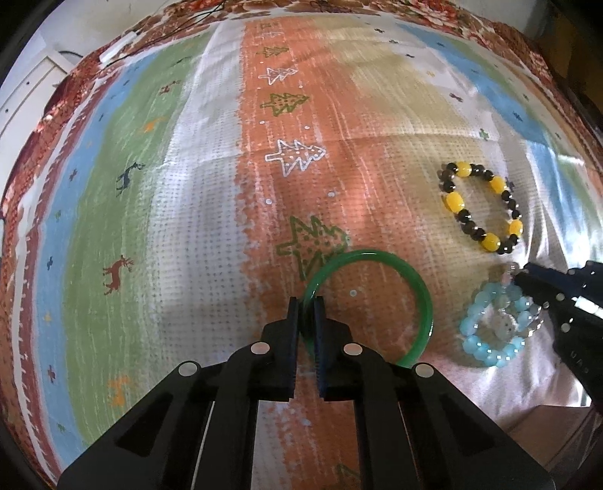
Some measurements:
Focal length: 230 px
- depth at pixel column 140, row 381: 9.7cm.
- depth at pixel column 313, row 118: 16.6cm.
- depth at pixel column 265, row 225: 13.4cm.
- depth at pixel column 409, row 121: 16.2cm.
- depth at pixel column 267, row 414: 9.6cm.
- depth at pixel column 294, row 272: 12.5cm.
